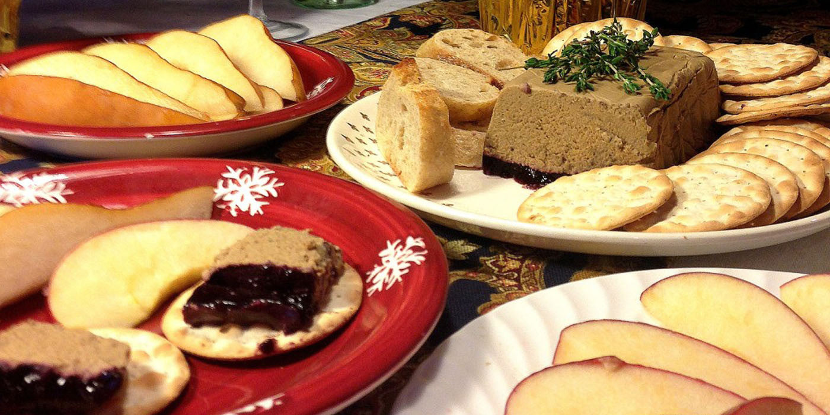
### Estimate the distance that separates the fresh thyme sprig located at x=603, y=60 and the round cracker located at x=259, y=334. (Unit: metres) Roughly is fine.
0.22m

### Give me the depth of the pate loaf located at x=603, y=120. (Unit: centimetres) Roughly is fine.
47cm

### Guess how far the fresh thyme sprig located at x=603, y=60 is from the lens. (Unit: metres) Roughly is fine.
0.49m

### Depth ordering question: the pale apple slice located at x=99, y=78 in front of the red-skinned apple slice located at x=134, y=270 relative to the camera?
no

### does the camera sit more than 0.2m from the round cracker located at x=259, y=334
yes

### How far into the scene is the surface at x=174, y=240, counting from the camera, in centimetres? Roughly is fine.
37cm

